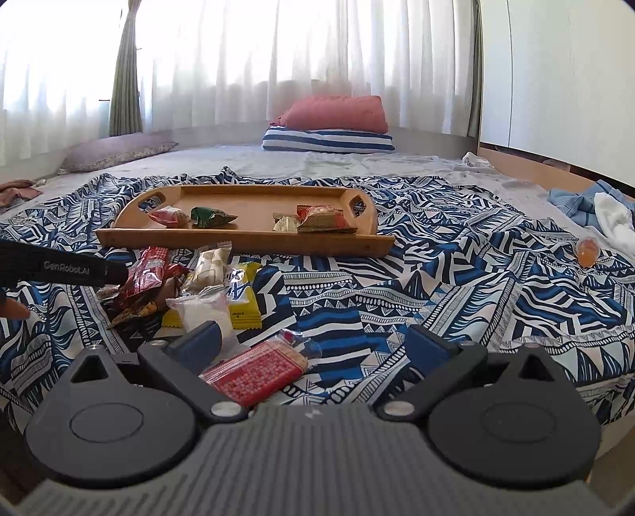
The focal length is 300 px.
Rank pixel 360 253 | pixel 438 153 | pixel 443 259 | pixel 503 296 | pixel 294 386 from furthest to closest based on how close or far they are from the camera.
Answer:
pixel 438 153 → pixel 360 253 → pixel 443 259 → pixel 503 296 → pixel 294 386

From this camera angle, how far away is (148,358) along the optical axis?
72mm

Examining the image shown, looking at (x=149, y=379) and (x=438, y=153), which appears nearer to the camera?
(x=149, y=379)

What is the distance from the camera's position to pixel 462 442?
42 millimetres

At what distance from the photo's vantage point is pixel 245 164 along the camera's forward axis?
3.080 ft

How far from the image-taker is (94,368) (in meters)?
0.066

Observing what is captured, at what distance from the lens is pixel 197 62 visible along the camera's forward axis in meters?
1.483

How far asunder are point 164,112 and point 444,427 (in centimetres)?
210.3

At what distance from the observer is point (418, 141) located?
166.3 cm

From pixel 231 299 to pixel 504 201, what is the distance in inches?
27.48

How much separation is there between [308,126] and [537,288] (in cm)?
134.3

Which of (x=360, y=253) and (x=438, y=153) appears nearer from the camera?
(x=360, y=253)

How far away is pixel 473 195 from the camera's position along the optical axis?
2.093ft

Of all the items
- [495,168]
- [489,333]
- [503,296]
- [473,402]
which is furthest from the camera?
[495,168]

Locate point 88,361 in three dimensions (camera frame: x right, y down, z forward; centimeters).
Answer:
(-6.7, 3.2, 6.4)

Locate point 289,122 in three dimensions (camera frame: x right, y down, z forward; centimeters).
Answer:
(-12.8, -65.6, 138.3)

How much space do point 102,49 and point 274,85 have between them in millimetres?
1205

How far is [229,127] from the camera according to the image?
168.3 cm

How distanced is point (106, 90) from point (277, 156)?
1370mm

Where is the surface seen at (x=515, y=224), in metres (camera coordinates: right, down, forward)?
(0.390, -0.057, 0.477)

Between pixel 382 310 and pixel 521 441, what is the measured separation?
7.61 inches

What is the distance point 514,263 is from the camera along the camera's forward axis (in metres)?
0.322

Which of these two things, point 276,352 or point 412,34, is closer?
point 276,352
